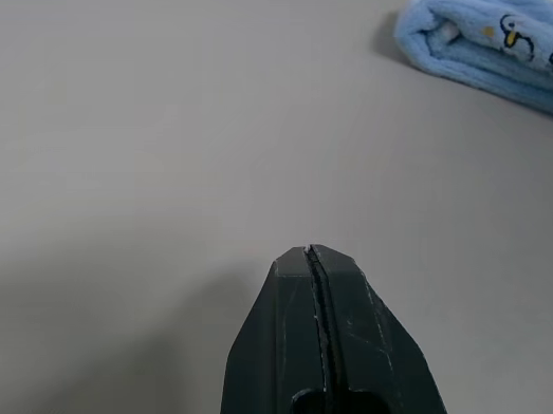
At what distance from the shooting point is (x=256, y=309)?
7.2cm

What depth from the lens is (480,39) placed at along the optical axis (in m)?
0.28

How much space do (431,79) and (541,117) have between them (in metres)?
0.08

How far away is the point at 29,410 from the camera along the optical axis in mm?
99

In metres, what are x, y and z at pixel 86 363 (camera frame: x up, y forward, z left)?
(-0.042, 0.108, 0.051)

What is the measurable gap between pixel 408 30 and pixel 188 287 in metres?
0.25

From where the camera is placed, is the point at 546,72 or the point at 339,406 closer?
the point at 339,406

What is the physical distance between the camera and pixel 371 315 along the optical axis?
0.07m

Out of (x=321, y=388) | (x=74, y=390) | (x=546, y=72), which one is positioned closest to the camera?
(x=321, y=388)

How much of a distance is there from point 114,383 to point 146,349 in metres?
0.01

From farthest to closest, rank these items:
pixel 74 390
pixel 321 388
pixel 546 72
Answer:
1. pixel 546 72
2. pixel 74 390
3. pixel 321 388

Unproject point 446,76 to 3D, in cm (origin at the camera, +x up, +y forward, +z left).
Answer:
(9.5, 30.7, -12.4)

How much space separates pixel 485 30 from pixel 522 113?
0.225ft

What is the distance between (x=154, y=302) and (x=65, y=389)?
0.03m

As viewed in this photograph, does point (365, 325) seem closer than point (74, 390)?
Yes

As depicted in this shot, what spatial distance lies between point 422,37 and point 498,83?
6.3cm

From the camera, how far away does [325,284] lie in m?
0.07

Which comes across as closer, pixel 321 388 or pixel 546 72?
pixel 321 388

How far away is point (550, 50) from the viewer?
0.27 meters

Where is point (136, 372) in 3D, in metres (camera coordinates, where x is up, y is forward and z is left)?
(-0.044, 0.108, 0.037)

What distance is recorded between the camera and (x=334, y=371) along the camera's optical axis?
0.06m

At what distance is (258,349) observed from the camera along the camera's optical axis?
0.06 metres

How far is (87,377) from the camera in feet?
0.35
